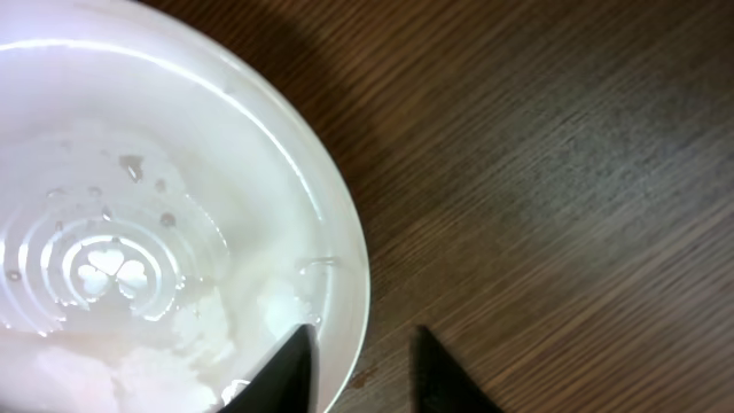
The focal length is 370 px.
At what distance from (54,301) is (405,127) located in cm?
14.1

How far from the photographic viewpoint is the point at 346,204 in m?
0.129

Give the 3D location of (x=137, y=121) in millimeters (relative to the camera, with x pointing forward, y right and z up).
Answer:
(118, -73, 27)

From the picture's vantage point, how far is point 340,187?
0.128 metres

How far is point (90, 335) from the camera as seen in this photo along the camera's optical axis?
0.460 ft

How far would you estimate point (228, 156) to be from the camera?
0.124m

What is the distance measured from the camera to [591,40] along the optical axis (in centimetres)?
12.1

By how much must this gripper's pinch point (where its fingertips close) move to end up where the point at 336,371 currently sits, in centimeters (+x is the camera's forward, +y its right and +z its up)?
(4.7, -1.0, -2.8)

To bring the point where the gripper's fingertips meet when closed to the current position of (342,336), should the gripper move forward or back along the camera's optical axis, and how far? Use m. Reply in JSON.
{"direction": "forward", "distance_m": 0.044}

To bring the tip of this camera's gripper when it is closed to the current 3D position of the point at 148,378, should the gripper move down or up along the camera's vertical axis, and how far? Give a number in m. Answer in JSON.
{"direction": "down", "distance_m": 0.034}

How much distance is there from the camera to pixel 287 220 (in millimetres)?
131

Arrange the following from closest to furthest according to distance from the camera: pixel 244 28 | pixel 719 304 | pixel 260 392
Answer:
pixel 260 392 → pixel 244 28 → pixel 719 304

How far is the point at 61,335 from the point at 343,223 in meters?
0.115

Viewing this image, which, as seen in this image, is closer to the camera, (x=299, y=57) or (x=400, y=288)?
(x=299, y=57)

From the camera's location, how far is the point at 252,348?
0.477ft

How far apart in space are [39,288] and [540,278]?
0.615 ft

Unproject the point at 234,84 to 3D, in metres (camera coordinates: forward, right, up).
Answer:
(0.115, -0.040, 0.038)

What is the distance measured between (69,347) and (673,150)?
236mm

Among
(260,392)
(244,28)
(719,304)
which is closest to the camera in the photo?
(260,392)

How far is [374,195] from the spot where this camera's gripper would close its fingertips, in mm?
52

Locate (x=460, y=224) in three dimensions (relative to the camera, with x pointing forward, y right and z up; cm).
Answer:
(13.7, 3.6, -0.7)

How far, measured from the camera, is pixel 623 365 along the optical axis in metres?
0.162

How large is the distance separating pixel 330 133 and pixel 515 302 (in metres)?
0.099

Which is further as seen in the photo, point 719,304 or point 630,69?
point 719,304

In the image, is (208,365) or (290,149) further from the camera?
(208,365)

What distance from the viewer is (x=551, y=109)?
0.127 meters
